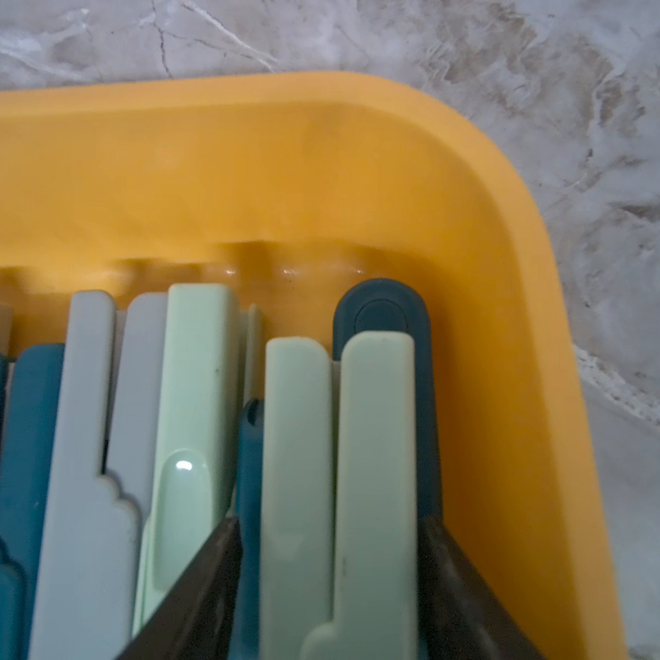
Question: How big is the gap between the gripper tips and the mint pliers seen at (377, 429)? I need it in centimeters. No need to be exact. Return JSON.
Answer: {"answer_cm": 3}

